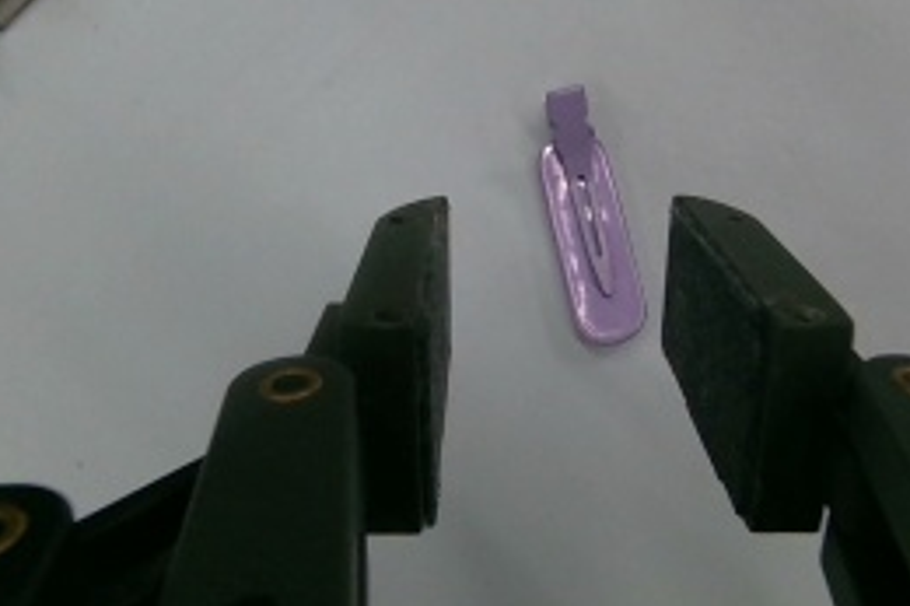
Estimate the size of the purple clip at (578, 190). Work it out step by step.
Actual size ≈ 5.2 cm
Edges: (554, 91), (616, 339)
Size in pixels = √((616 - 554)² + (339 - 91)²) = 256 px
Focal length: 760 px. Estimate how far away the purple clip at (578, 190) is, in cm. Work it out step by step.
Depth = focal length · actual size / size in pixels = 760 · 5.2 / 256 = 15.4 cm
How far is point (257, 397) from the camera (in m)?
0.067
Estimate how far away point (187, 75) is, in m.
0.180
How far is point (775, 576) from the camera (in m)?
0.144
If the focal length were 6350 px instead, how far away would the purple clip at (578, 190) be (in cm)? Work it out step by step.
Depth = focal length · actual size / size in pixels = 6350 · 5.2 / 256 = 129.0 cm
